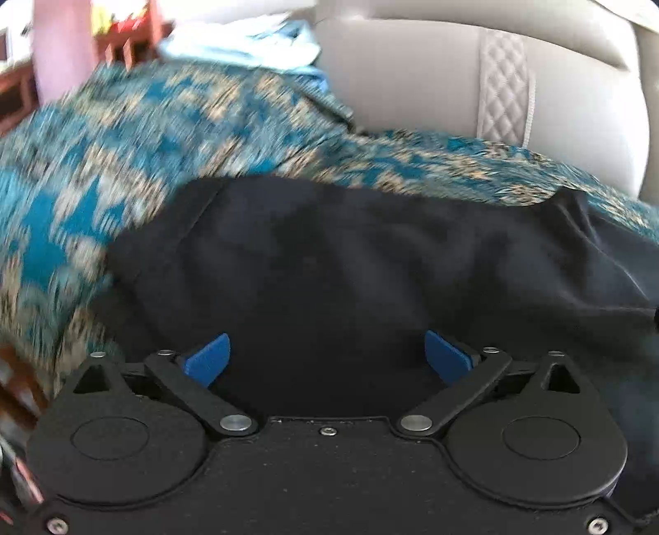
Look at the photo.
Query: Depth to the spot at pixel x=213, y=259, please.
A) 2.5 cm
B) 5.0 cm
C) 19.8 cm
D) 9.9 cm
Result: C
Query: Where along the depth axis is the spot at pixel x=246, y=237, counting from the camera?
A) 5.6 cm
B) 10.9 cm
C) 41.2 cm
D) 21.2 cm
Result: D
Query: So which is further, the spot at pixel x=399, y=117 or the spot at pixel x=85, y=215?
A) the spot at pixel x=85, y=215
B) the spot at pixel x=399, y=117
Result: B
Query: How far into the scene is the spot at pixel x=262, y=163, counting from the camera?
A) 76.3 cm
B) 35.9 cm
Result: B
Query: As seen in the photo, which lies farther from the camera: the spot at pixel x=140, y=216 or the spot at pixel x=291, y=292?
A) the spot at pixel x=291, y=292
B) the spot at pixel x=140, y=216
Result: B
